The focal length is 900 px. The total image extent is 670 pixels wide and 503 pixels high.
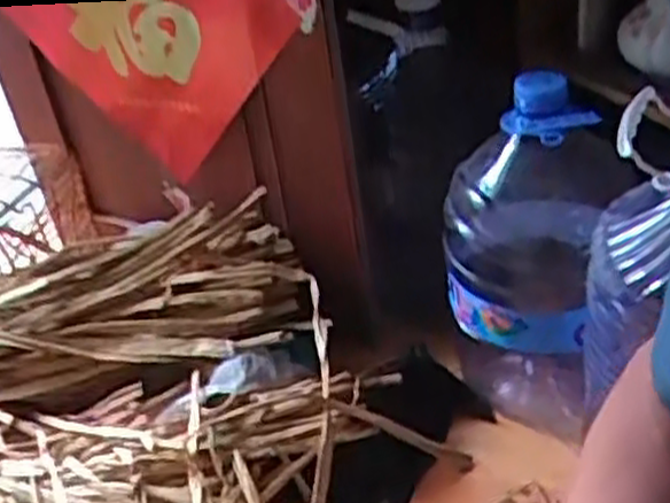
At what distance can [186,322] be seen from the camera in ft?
4.014

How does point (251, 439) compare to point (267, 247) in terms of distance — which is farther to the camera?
point (267, 247)

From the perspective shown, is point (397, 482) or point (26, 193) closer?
point (397, 482)

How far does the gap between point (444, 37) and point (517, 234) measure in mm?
274

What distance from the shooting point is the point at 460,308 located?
3.638 ft

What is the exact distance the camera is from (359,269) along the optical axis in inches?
48.12

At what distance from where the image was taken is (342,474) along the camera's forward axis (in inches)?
42.19

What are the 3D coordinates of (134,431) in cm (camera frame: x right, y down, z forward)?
(-24.7, 22.1, 110.8)

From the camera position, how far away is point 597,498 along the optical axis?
384 mm

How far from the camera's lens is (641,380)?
0.433 meters

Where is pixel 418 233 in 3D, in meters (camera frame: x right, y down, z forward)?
(0.122, -0.026, 1.321)

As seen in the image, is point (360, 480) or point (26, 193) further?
point (26, 193)

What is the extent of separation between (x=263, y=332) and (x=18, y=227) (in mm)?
409

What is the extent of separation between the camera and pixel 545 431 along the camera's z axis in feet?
3.845

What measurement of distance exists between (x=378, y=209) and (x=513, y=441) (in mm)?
345

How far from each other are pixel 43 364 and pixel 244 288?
291 millimetres

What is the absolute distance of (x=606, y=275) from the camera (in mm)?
848

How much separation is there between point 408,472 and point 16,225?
2.234ft

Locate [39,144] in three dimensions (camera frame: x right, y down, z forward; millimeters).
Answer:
(-452, -164, 1375)

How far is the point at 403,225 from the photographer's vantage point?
126.1 cm

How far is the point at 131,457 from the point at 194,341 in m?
0.195
